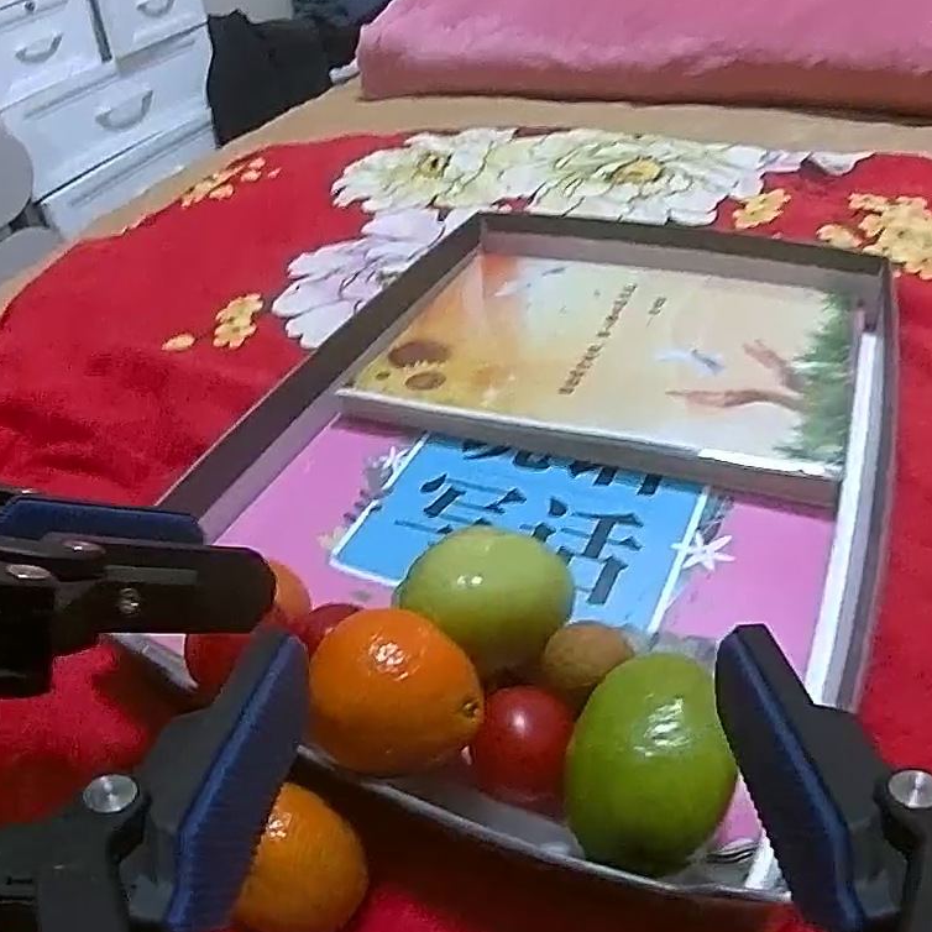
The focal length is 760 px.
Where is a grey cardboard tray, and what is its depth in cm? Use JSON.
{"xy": [303, 404], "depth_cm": 30.8}
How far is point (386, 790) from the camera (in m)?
0.16
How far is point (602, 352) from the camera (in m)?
0.32
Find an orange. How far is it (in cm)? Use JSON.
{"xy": [392, 695], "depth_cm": 15.8}
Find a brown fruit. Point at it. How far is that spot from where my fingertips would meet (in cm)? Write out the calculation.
Where the fingertips would meet: pixel (524, 650), depth ≈ 12.9 cm
Brown fruit: pixel (577, 655), depth ≈ 18.9 cm
Forward = object depth - fingertip depth = 18.9 - 12.9 = 6.0 cm
Right of the fingertips ≈ 1.4 cm
Down from the fingertips ≈ 1.8 cm
Distance = √(forward² + right² + down²) = √(6.0² + 1.4² + 1.8²) = 6.4 cm
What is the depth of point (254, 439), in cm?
28.5
